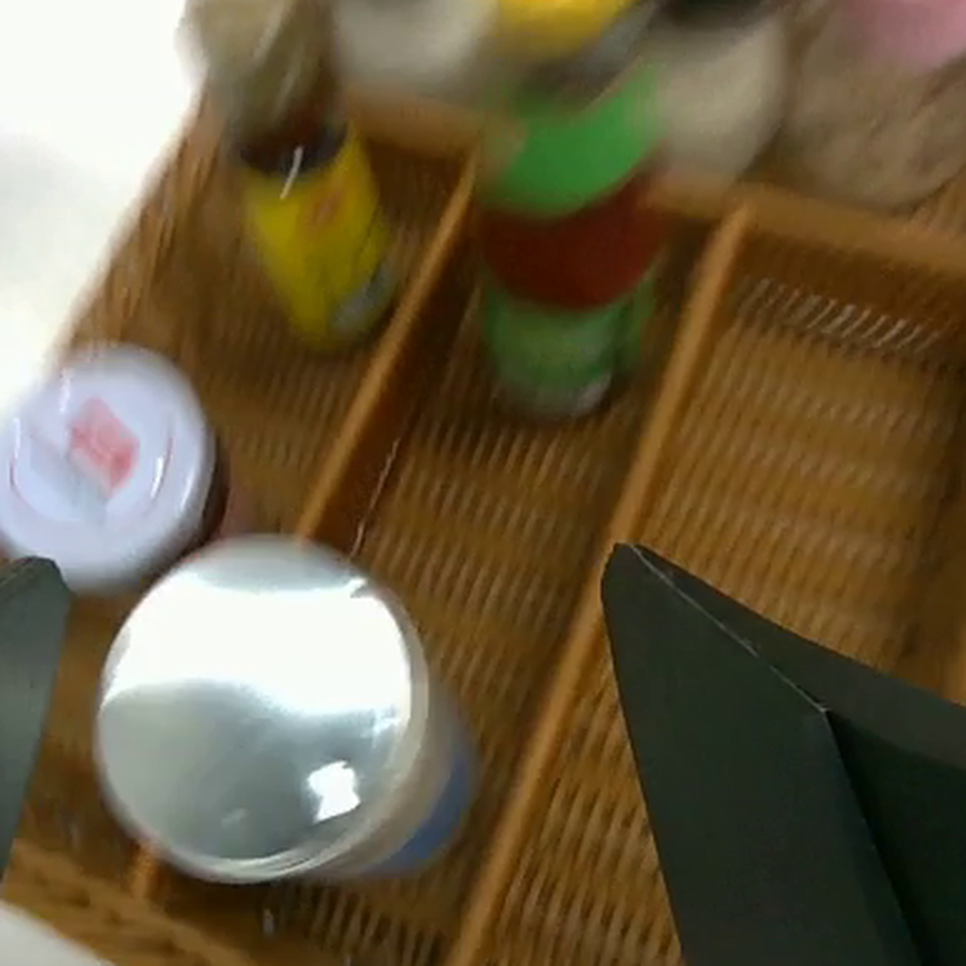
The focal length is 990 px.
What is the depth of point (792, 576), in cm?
31.0
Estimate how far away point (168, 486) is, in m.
0.258
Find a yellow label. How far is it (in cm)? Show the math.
Position in the image: (319, 226)
Endpoints: (267, 266), (385, 225)
Size in the image = √((385 - 267)² + (266 - 225)²) = 125 px
Actual size ≈ 4.1 cm
Depth = focal length · actual size / size in the image = 990 · 4.1 / 125 = 32.5 cm
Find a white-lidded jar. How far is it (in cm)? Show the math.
Position in the image: (106, 486)
Endpoints: (1, 544), (201, 411)
Size in the image = √((201 - 1)² + (544 - 411)²) = 240 px
Actual size ≈ 6.4 cm
Depth = focal length · actual size / size in the image = 990 · 6.4 / 240 = 26.4 cm
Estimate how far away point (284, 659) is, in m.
0.181
